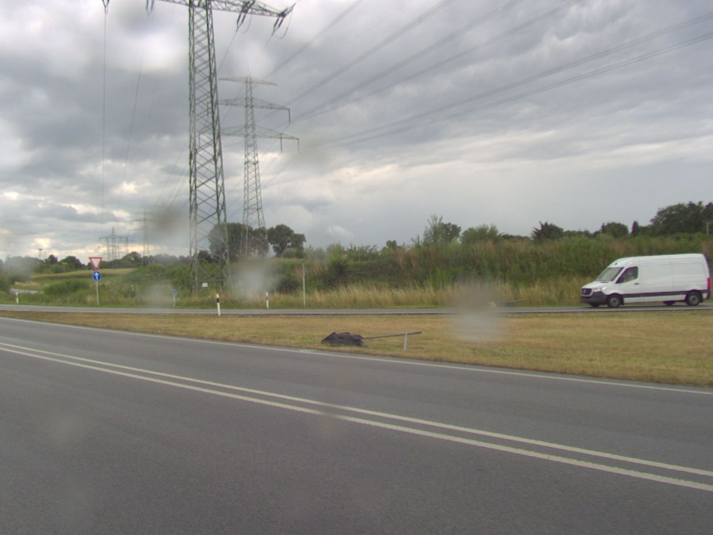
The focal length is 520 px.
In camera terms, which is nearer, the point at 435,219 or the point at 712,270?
the point at 712,270

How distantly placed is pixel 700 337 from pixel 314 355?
1030 centimetres

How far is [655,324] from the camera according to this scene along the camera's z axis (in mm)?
19191

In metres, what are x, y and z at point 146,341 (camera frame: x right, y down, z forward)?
(-6.03, 2.07, 14.24)

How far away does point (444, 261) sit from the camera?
39684 mm

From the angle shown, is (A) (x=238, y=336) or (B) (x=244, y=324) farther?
(B) (x=244, y=324)

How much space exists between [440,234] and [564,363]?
215ft

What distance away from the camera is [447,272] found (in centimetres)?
3883

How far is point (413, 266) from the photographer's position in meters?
39.2

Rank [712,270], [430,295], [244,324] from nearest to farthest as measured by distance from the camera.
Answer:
1. [244,324]
2. [712,270]
3. [430,295]

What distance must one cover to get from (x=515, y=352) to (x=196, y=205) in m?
34.6

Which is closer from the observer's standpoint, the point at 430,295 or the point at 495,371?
the point at 495,371

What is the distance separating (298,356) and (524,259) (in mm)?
31875

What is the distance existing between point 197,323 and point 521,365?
16014 mm

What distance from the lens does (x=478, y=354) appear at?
12.0m

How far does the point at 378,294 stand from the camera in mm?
34882

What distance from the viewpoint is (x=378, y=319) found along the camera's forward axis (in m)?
23.0

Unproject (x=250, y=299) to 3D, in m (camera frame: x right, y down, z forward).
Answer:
(-7.85, 2.29, 37.27)

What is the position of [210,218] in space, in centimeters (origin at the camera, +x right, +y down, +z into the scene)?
(-1302, -427, 4483)

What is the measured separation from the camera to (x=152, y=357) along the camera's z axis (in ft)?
35.6

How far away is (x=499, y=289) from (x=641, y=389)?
95.7ft

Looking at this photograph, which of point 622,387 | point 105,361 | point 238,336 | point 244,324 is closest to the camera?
point 622,387

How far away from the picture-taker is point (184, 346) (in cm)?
1287
